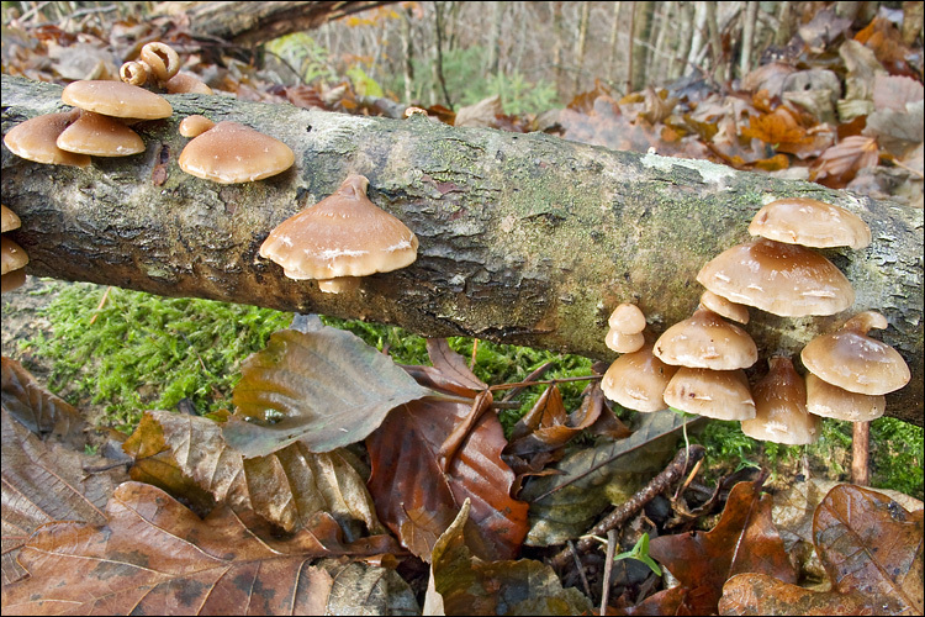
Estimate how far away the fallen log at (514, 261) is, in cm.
28.0
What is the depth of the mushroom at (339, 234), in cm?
24.6
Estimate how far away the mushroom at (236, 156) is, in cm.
26.4
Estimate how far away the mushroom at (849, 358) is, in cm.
23.4
